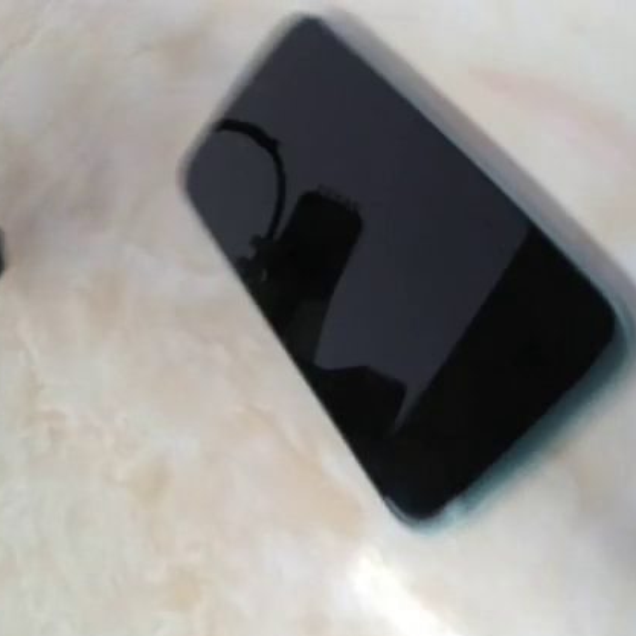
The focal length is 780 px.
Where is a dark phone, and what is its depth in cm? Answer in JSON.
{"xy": [435, 321], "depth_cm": 18.7}
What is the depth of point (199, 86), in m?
0.269
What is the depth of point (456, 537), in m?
0.179
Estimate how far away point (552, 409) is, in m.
0.164
